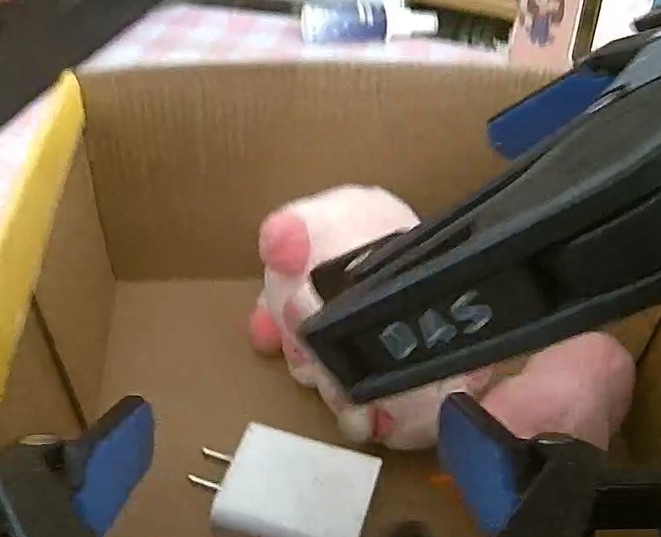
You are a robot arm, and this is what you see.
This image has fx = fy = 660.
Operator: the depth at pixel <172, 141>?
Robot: The camera is 26.9 centimeters from pixel <172, 141>.
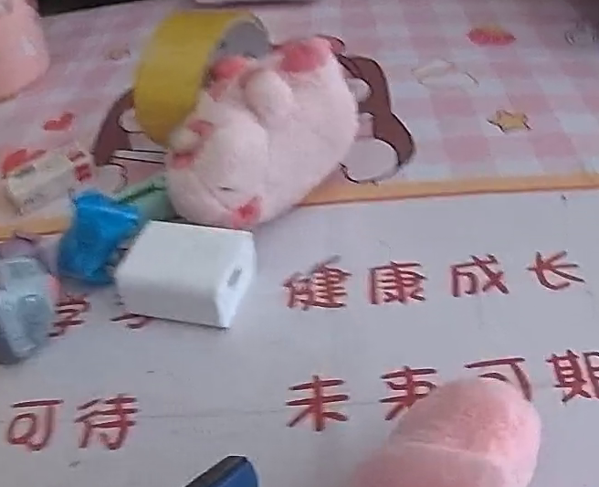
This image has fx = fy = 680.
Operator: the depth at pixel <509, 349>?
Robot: The camera is 26.9 centimeters from pixel <509, 349>.
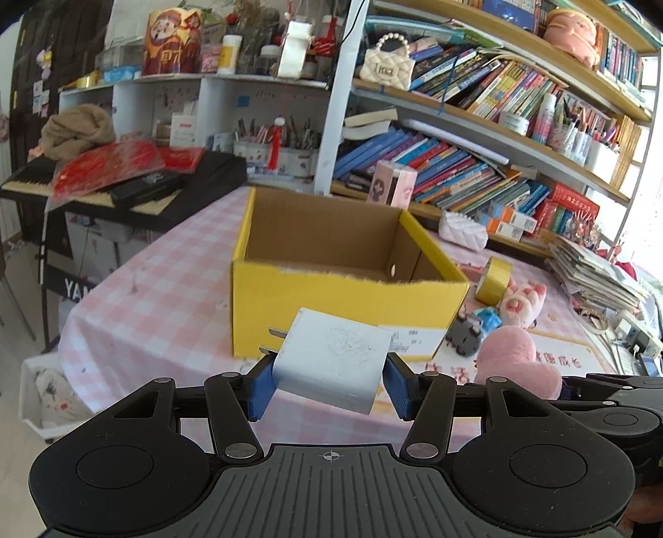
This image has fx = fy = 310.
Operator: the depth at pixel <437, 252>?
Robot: The camera is 36.1 centimeters from pixel <437, 252>.
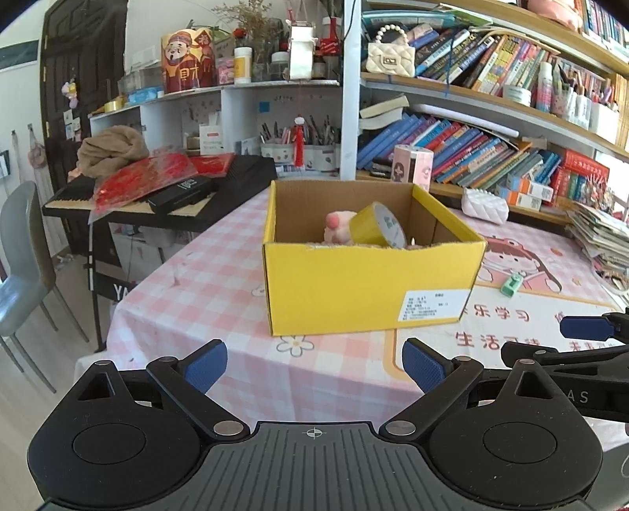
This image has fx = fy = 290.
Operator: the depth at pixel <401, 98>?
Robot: The camera is 66.8 centimeters from pixel <401, 98>.
